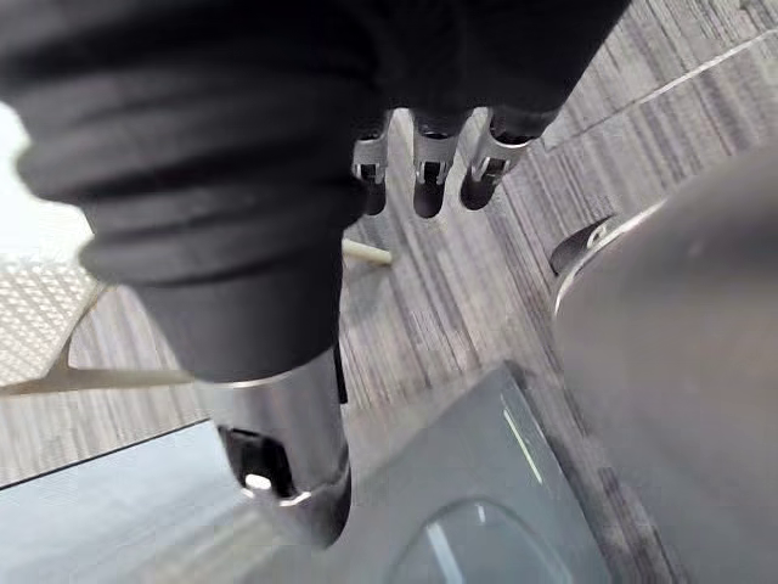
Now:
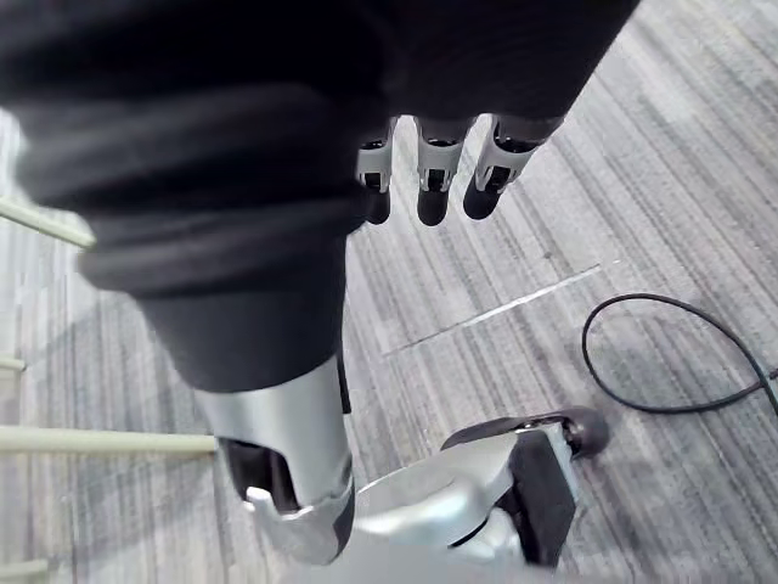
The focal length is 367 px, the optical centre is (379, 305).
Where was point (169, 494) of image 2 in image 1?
[354, 301]
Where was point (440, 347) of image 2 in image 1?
[614, 129]
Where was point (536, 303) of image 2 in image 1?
[728, 64]
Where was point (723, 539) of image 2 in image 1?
out of view
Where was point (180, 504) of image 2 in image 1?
[365, 307]
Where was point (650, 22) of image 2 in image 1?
out of view
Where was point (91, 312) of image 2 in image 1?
hidden
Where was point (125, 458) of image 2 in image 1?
hidden
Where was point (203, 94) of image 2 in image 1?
on the gripper
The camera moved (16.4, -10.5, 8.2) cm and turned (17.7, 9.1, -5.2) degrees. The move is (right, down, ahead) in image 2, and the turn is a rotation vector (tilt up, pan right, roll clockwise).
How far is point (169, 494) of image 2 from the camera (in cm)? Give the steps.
Same point in image 1: (354, 301)
Lens distortion: small
With the camera's turn undone = (354, 301) rotated by (-17.7, -9.1, 5.2) degrees = (286, 414)
Disparity in x = 286 − 169 = 117 px
Pixels from centre = 286 − 379 = -93 px
Depth = (focal length × move right − pixels from centre × move ahead) / disparity = (367 × 16.4 − (-93) × 8.2) / 117 = (6018.8 − (-762.6)) / 117 = 6781.4 / 117 = 58.0 cm
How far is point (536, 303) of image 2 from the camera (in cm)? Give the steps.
Same point in image 1: (728, 64)
Lens distortion: too large to triangulate
Estimated depth ≈ 50.5 cm
